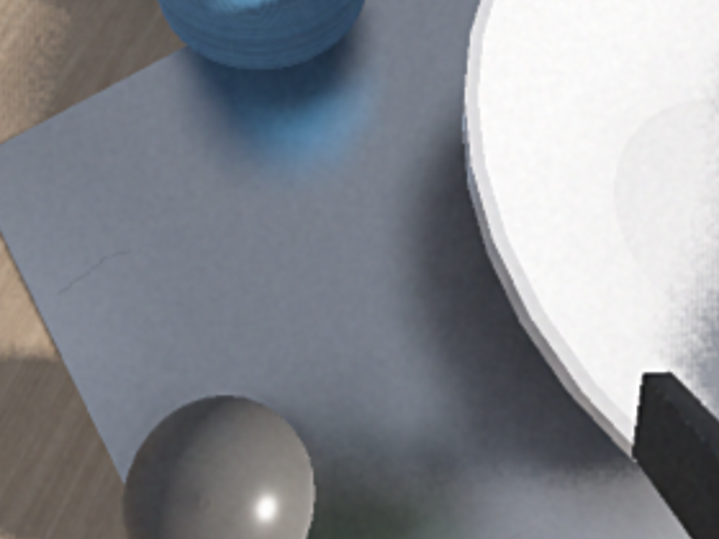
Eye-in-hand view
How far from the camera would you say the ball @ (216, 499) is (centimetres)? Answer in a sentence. The z-distance from the camera to the ball @ (216, 499) is 14.3 centimetres.
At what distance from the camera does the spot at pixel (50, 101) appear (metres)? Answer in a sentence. The spot at pixel (50, 101) lies at roughly 0.206 metres from the camera.
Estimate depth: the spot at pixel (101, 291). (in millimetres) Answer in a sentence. Measured from the camera, the spot at pixel (101, 291) is 193 millimetres away.
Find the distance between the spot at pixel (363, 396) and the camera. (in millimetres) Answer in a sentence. From the viewpoint of this photo, the spot at pixel (363, 396) is 191 millimetres away.
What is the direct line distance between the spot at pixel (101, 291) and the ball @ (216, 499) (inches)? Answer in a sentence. The distance of the spot at pixel (101, 291) from the ball @ (216, 499) is about 3.1 inches.
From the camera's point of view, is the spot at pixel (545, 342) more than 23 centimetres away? no
